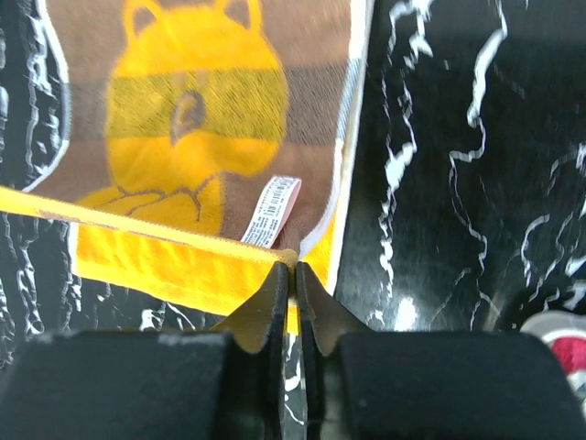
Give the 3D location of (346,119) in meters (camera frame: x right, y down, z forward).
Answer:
(0.031, -0.066, 0.226)

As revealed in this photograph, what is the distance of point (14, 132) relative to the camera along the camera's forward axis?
1.115 feet

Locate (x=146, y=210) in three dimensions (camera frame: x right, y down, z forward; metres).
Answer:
(-0.114, -0.010, 0.270)

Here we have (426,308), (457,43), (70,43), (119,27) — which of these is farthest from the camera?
(70,43)

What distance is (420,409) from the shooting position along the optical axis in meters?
0.03

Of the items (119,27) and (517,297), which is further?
(119,27)

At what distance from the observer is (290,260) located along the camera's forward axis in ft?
0.46

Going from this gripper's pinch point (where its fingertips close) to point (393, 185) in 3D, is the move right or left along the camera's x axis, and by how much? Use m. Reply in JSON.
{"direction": "right", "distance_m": 0.062}

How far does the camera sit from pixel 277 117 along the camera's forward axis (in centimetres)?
24.1

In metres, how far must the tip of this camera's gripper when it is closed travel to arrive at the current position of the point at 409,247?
0.11

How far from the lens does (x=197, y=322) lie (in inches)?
11.67

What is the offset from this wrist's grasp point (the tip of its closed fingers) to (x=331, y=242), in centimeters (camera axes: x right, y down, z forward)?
(2.5, -0.7, 9.1)

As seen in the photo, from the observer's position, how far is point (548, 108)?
190mm

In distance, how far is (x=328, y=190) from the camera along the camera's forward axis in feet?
0.77

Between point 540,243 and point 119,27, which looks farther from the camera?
point 119,27

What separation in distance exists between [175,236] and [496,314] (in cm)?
18.9

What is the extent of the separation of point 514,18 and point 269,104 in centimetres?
14.7

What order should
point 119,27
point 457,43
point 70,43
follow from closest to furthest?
point 457,43, point 119,27, point 70,43

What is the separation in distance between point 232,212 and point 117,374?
0.22m

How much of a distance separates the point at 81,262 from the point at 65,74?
0.540 ft

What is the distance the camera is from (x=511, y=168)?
0.20 m

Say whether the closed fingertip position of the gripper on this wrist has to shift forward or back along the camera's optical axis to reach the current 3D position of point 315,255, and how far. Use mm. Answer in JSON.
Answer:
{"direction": "forward", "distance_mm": 91}

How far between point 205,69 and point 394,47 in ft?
0.43

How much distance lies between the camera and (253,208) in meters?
0.24

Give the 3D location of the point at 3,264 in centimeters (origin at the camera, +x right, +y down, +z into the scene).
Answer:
(-31.3, 4.3, 37.8)

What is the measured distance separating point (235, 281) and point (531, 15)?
9.50 inches

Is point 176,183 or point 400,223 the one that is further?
point 176,183
